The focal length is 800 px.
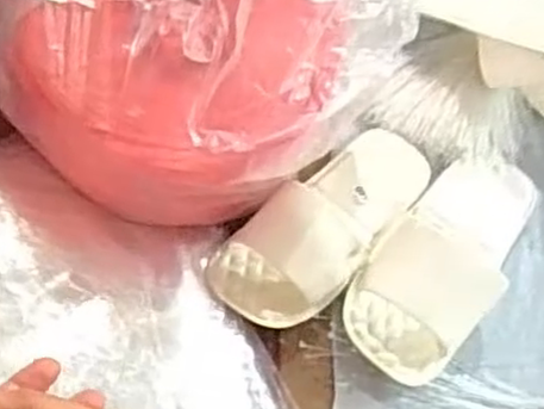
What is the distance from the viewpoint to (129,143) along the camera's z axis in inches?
23.08

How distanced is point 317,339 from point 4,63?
13.63 inches

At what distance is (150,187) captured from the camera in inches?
24.49

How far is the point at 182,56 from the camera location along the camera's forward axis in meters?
0.61

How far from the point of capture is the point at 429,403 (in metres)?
0.69

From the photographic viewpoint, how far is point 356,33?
0.68 metres

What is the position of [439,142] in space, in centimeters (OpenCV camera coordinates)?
(14.1, -5.3, 77.4)

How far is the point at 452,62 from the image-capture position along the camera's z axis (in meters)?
0.80

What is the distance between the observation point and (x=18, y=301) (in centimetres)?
60.2

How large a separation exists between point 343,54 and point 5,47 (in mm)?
267

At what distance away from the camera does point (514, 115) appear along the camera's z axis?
804mm

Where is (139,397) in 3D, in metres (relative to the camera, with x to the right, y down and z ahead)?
(-0.100, 0.147, 0.596)

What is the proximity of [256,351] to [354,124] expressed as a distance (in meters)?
0.23

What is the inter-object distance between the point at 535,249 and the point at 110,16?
0.42 metres

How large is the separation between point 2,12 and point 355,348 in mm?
398

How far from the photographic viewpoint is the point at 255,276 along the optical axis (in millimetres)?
695

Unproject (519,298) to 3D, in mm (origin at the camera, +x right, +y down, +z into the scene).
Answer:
(201, 82, 744)

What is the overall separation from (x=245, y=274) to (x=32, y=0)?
0.936 ft
